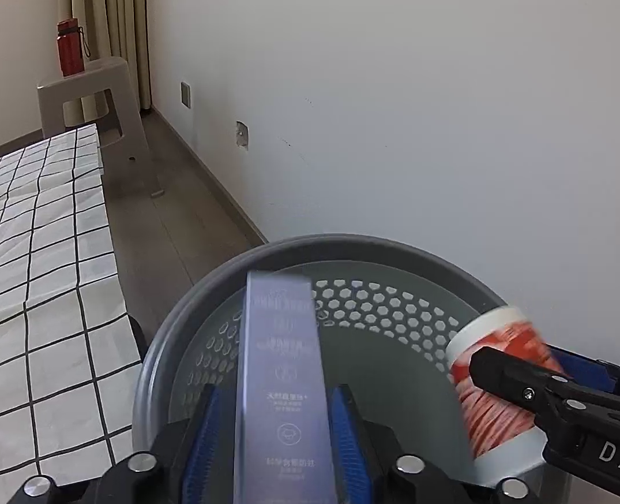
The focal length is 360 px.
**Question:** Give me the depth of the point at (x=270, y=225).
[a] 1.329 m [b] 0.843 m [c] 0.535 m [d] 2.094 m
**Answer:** b

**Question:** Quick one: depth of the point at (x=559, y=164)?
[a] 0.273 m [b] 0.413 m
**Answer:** a

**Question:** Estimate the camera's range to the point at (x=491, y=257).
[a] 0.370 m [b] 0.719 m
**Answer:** a

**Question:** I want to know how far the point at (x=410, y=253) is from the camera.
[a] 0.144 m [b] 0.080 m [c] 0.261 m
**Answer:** c

